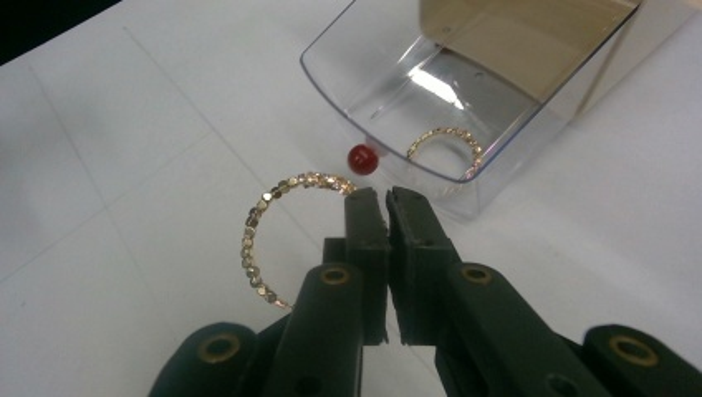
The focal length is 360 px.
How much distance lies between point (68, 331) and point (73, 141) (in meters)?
0.16

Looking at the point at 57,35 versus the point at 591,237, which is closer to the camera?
the point at 591,237

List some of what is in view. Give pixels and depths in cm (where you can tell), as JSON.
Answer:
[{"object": "clear drawer", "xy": [389, 75]}, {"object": "red knob", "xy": [360, 156], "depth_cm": 19.2}, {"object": "bracelet", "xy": [270, 237]}]

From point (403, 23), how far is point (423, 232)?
0.829 ft

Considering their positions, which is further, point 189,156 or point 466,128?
point 189,156

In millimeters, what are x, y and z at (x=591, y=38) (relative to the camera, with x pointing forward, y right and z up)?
(223, 151, 99)

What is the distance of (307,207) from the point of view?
222 millimetres

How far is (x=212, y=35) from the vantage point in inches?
12.67

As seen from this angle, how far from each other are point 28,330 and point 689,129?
40.4 centimetres

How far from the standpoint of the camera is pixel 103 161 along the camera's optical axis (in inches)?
10.61

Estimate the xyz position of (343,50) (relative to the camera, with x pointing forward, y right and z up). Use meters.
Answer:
(0.283, -0.005, 0.117)

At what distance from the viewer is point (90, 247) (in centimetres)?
23.4

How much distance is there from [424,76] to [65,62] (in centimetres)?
33.6

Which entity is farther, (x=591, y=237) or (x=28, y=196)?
(x=28, y=196)

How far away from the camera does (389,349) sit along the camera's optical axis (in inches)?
6.90

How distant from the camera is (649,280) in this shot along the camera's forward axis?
0.17 metres

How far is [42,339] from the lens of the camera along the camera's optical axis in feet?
0.69

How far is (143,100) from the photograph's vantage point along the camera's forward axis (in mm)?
296
